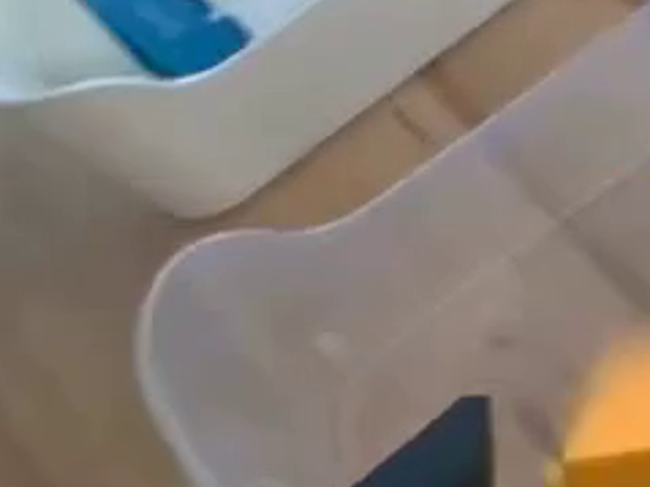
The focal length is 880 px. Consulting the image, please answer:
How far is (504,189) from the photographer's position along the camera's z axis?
0.829 feet

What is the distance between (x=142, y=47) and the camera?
0.908 feet

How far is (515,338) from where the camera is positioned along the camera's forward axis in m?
0.23

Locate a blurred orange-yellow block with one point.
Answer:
(640, 480)

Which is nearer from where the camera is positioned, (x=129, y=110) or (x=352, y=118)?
(x=129, y=110)

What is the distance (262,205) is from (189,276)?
0.03 meters

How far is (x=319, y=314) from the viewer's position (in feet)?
0.84

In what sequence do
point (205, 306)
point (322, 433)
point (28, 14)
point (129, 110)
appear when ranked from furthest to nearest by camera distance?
point (28, 14)
point (205, 306)
point (322, 433)
point (129, 110)

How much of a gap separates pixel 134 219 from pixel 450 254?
9.7 cm

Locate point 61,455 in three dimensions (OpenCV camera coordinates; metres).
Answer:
(-0.070, 0.058, 0.262)

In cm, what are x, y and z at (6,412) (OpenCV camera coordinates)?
(-8.6, 4.8, 27.2)

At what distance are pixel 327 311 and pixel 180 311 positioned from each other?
40 millimetres

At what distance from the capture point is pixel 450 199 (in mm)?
256

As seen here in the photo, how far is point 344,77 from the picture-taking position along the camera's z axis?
255mm

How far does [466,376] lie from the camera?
23.5cm

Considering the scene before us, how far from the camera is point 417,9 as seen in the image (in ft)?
0.82

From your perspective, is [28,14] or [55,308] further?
[28,14]

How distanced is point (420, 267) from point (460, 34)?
76mm
